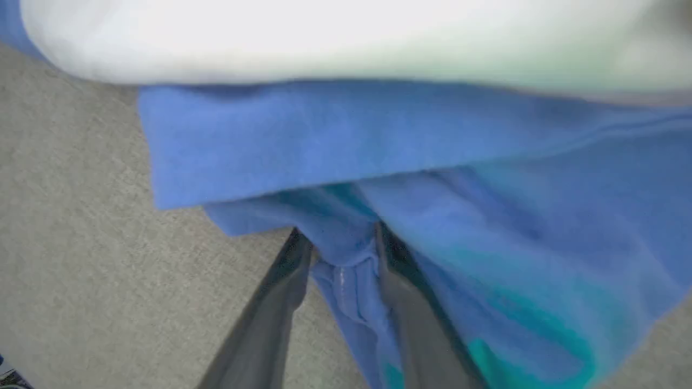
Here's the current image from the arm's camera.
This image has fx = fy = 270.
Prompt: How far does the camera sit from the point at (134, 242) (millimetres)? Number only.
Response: 101

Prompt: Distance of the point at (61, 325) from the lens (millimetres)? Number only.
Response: 110

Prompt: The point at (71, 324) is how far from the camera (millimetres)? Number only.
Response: 109

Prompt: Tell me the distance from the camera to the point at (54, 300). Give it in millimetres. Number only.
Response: 109

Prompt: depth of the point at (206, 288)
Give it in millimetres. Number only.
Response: 99

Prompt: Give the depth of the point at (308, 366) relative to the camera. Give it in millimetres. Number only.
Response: 95

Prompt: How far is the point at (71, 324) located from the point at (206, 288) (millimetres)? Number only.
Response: 71

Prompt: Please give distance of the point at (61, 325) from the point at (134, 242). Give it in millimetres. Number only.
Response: 58

